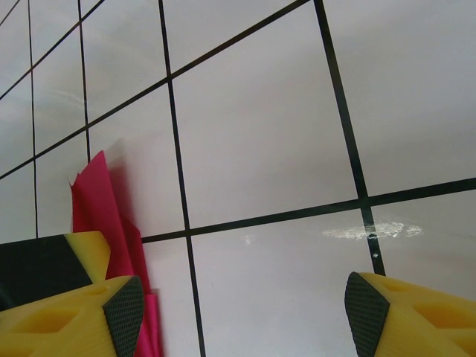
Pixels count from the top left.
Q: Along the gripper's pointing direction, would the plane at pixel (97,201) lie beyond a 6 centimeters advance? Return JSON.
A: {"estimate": true}
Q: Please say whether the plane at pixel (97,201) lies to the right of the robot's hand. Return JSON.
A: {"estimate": false}
